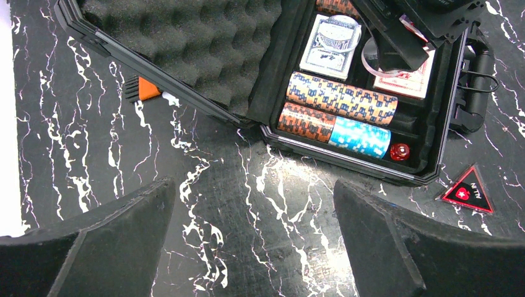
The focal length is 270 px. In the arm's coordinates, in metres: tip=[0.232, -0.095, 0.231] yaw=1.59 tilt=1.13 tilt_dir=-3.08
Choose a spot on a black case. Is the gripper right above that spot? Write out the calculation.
Black case: pixel (414, 174)
Spot straight below the gripper: (270, 205)
Offset right in the image ≈ 0.173 m
Offset up in the image ≈ 0.033 m
Image right, in the arm's axes = (cos(yaw), sin(yaw)) = (cos(1.59), sin(1.59)) = (-0.019, 1.000)
Image up, in the arm's axes = (-sin(yaw), cos(yaw)) = (-1.000, -0.019)
Move = offset right × image right + offset up × image up = 0.173 × (-0.019, 1.000) + 0.033 × (-1.000, -0.019) = (-0.036, 0.172) m
Goal = tip + move = (0.232, -0.095) + (-0.036, 0.172) = (0.196, 0.077) m
Length of the move = √((-0.036)² + 0.172²) = 0.176 m
Lined up (within 0.02 m)? 0.176 ≥ 0.02, so no
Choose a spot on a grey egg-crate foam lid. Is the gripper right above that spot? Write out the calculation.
Grey egg-crate foam lid: pixel (203, 38)
Spot straight below the gripper: (270, 205)
Offset right in the image ≈ -0.065 m
Offset up in the image ≈ 0.167 m
Image right, in the arm's axes = (cos(yaw), sin(yaw)) = (cos(1.59), sin(1.59)) = (-0.019, 1.000)
Image up, in the arm's axes = (-sin(yaw), cos(yaw)) = (-1.000, -0.019)
Move = offset right × image right + offset up × image up = -0.065 × (-0.019, 1.000) + 0.167 × (-1.000, -0.019) = (-0.166, -0.068) m
Goal = tip + move = (0.232, -0.095) + (-0.166, -0.068) = (0.066, -0.163) m
Length of the move = √((-0.166)² + (-0.068)²) = 0.179 m
Lined up (within 0.02 m)? 0.179 ≥ 0.02, so no
